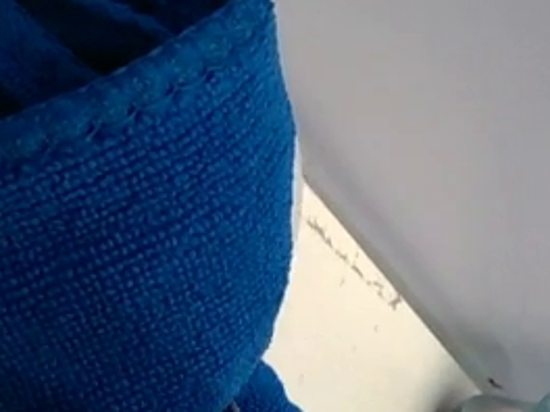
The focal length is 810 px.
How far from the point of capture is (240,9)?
0.095m

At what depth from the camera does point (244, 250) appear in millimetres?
100

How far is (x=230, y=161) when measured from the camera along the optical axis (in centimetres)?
9.4

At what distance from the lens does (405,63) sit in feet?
1.112

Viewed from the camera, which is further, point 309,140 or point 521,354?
point 521,354

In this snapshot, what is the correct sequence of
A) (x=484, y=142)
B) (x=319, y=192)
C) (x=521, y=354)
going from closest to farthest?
(x=484, y=142)
(x=319, y=192)
(x=521, y=354)

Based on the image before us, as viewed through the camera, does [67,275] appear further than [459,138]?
No

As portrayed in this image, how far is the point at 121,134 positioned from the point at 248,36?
2.1 centimetres

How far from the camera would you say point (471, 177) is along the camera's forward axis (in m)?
0.426

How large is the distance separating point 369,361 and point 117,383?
510mm

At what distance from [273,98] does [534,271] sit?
1.539 feet

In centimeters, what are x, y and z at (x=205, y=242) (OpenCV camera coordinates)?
(-0.8, 0.4, 9.5)

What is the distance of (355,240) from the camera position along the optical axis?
0.533 meters

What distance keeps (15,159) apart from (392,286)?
0.543 m

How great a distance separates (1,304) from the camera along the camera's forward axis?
87 millimetres

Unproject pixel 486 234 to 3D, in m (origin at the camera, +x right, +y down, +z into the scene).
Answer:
(0.125, 0.017, 0.498)

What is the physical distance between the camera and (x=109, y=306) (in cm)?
9.1

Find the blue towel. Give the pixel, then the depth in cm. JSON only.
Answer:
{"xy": [86, 223], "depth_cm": 8.5}
